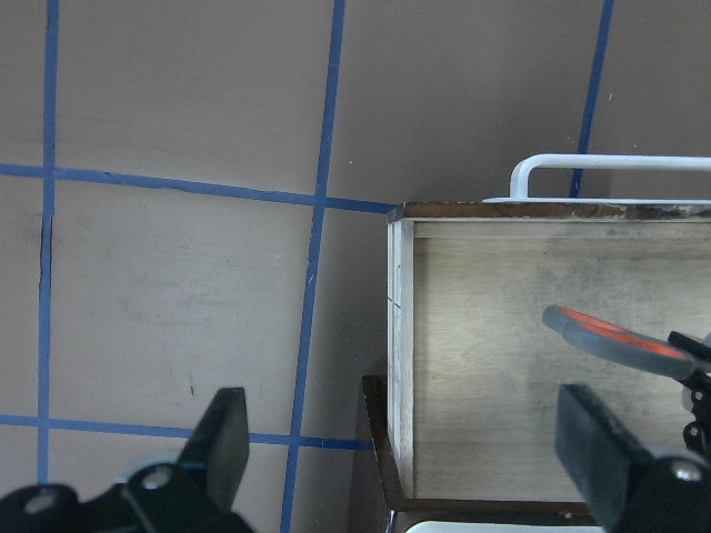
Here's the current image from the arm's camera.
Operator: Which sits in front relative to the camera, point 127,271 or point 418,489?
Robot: point 418,489
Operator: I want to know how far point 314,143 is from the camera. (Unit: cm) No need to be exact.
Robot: 47cm
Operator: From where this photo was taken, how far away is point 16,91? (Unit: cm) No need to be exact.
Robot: 44cm
